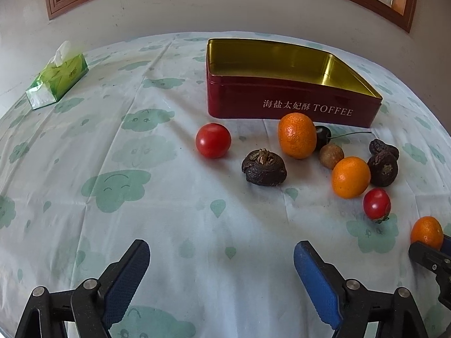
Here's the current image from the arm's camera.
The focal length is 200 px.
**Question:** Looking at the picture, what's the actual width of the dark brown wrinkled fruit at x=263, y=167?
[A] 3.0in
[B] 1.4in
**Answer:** [B] 1.4in

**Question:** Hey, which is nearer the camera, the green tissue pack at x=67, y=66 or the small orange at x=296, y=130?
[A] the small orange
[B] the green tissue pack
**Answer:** [A] the small orange

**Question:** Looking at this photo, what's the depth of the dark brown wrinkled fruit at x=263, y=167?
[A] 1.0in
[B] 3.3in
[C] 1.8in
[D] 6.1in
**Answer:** [D] 6.1in

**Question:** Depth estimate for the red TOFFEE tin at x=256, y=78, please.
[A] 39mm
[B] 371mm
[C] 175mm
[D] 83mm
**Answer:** [C] 175mm

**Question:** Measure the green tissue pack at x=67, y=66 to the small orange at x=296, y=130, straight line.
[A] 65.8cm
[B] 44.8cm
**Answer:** [B] 44.8cm

